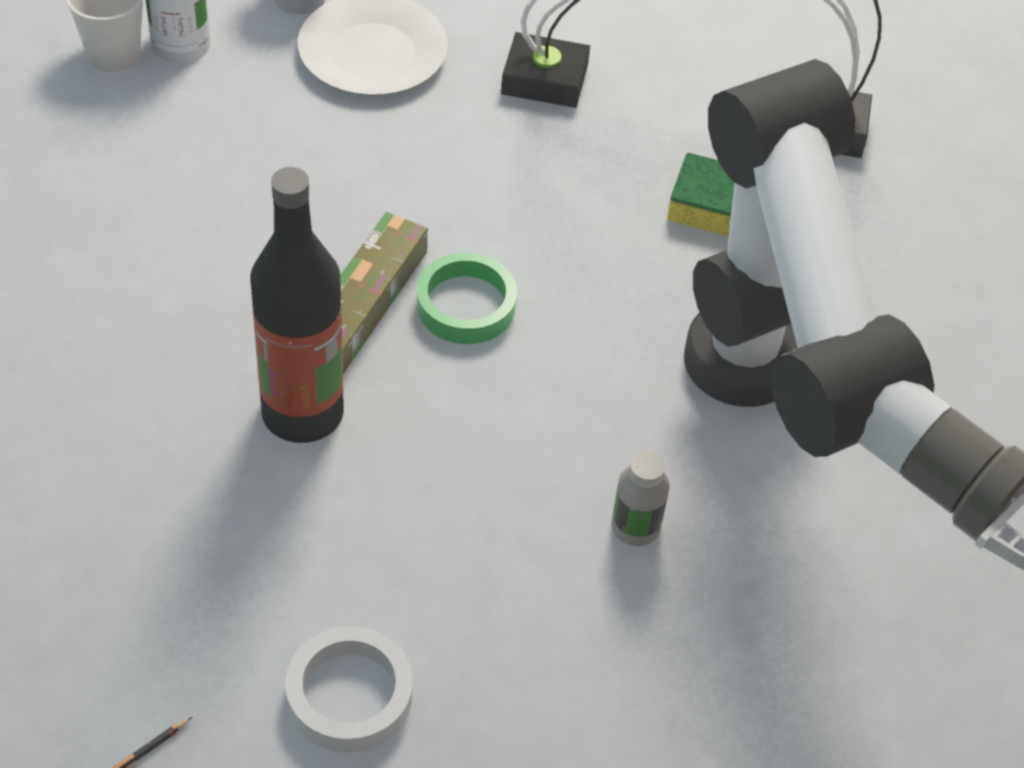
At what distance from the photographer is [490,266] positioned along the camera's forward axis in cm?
178.7

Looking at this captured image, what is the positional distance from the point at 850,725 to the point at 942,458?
11.40 inches

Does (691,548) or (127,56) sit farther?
(127,56)

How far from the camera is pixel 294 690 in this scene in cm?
149.1

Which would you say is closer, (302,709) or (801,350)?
(801,350)

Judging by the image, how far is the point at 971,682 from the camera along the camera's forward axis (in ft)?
5.114

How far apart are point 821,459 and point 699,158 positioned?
1.193 feet

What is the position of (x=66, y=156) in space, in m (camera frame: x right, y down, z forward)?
(-0.455, -0.232, 1.879)

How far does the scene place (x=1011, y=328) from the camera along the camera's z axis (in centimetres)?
180.7

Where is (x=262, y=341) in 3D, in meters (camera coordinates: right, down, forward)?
(-0.214, -0.036, 1.579)

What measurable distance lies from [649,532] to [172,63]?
30.22 inches

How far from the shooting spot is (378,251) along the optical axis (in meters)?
1.773

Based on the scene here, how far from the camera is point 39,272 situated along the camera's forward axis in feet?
5.844

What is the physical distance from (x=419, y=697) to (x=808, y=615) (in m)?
0.345

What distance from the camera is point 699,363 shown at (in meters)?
1.715

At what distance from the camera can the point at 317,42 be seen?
78.35 inches

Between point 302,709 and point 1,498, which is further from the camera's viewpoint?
point 1,498
